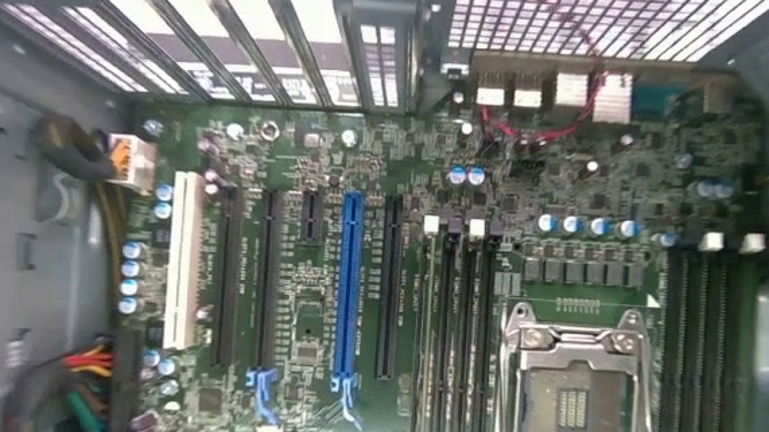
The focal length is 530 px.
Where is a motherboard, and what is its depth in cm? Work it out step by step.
Location: (353, 290)
Opposite edges: (145, 337), (747, 342)
Apparent size = √((747 − 145)² + (342 − 337)²) = 602 px
True size ≈ 30.3 cm
Depth = focal length × true size ÷ apparent size = 530 × 30.3 ÷ 602 = 26.7 cm
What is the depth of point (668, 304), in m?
0.267
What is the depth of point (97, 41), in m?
0.201
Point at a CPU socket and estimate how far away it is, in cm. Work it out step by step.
Location: (581, 431)
Opposite edges: (514, 410), (650, 405)
Apparent size = √((650 − 514)² + (410 − 405)²) = 136 px
True size ≈ 6.9 cm
Depth = focal length × true size ÷ apparent size = 530 × 6.9 ÷ 136 = 26.9 cm
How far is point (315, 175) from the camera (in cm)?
26.9
